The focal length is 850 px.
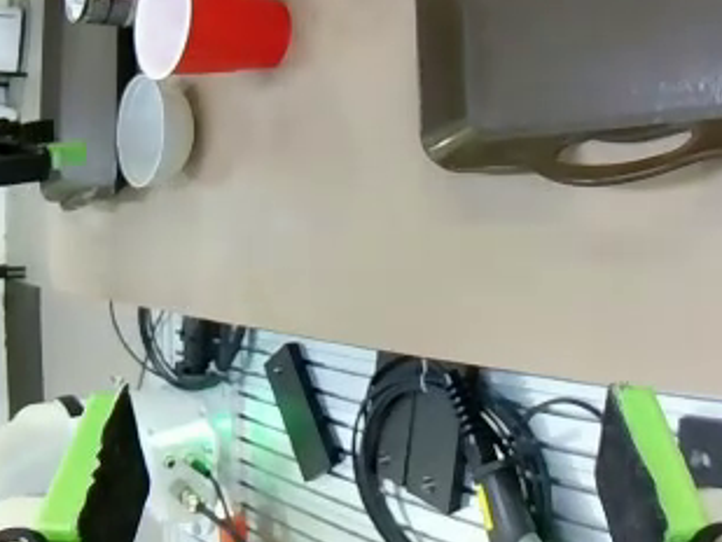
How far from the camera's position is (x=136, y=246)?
94.4 centimetres

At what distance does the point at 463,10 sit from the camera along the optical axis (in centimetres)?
52.9

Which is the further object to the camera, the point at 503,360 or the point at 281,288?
the point at 281,288

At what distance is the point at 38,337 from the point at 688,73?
4252 millimetres

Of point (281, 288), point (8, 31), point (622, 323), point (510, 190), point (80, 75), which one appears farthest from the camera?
point (8, 31)

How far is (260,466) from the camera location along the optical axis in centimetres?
103.2

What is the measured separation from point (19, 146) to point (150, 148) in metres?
0.130

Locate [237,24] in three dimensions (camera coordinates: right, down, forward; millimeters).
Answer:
(-99, -195, 651)

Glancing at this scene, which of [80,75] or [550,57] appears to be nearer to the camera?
[550,57]

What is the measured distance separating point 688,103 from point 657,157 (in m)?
0.043

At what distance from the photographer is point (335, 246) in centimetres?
66.1

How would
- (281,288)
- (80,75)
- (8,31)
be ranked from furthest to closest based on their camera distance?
(8,31), (80,75), (281,288)

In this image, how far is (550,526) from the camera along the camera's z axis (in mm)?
692

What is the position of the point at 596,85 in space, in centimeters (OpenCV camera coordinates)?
(13.4, -10.3, 45.8)

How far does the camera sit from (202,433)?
3.542ft

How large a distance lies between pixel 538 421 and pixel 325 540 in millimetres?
355

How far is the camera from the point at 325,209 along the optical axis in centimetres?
66.6

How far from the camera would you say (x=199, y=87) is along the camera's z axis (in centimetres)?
81.8

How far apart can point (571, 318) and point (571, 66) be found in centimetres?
14.7

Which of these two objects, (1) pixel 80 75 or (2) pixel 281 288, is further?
(1) pixel 80 75

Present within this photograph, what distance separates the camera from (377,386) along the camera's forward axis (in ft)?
2.704

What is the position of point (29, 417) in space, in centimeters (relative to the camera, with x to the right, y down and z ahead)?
(-41.4, 19.1, 100.3)

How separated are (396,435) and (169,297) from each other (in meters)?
0.279
